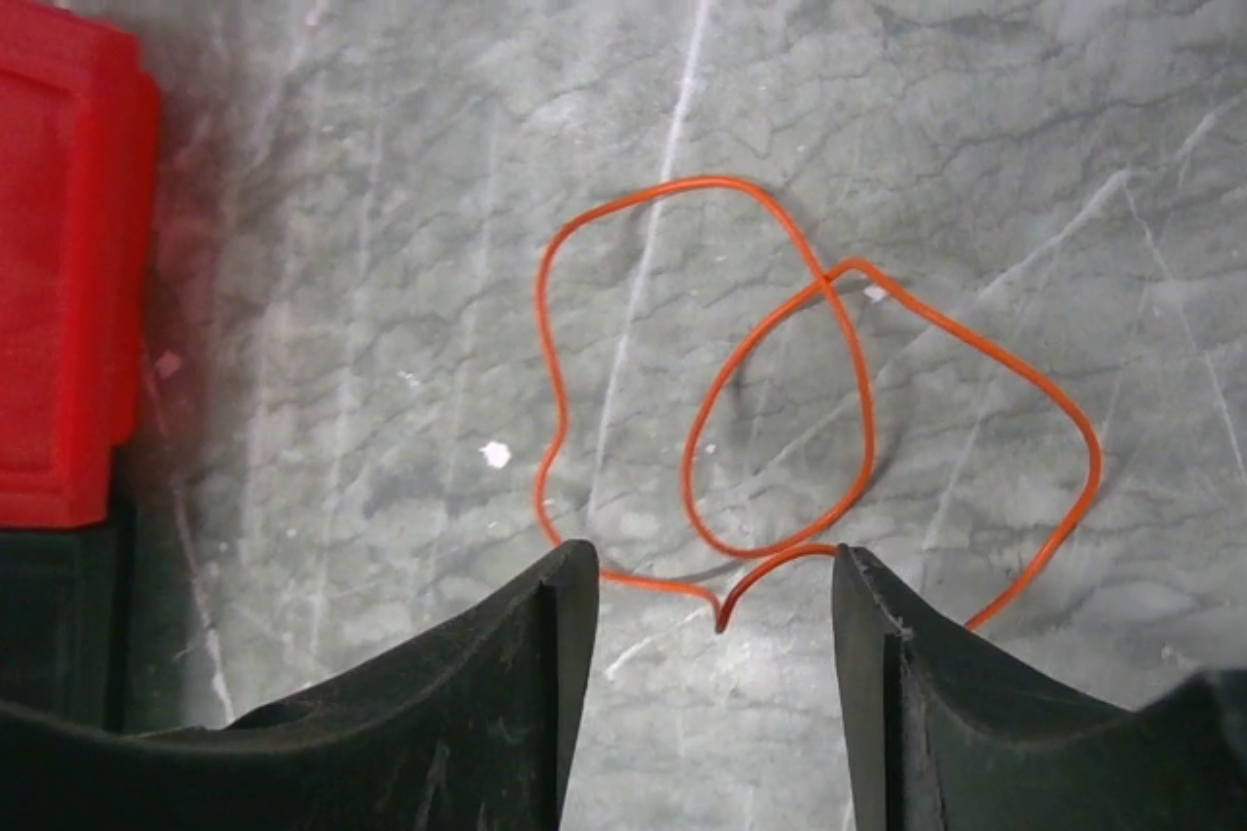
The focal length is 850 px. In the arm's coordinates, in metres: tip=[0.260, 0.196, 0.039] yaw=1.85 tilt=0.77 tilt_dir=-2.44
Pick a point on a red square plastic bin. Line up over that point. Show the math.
Red square plastic bin: pixel (24, 349)
Going straight down, the gripper lands at: (776, 526)
Gap right in the image ≈ -0.170 m
Gap up in the image ≈ 0.037 m
Image right, in the arm's axes = (cos(yaw), sin(yaw)) = (cos(1.85), sin(1.85)) = (-0.276, 0.961)
Image up, in the arm's axes = (-sin(yaw), cos(yaw)) = (-0.961, -0.276)
Move = gap right × image right + gap up × image up = -0.170 × (-0.276, 0.961) + 0.037 × (-0.961, -0.276) = (0.011, -0.174) m
Goal = tip + move = (0.260, 0.196) + (0.011, -0.174) = (0.271, 0.022) m
Distance to move = √(0.011² + (-0.174)²) = 0.174 m
Lined up to begin with (within 0.02 m)? 0.174 ≥ 0.02, so no
